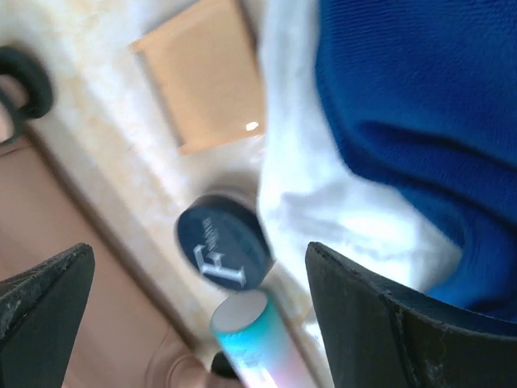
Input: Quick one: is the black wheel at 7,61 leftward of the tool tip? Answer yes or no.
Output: Yes
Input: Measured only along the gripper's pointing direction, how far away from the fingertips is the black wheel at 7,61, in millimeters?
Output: 146 mm
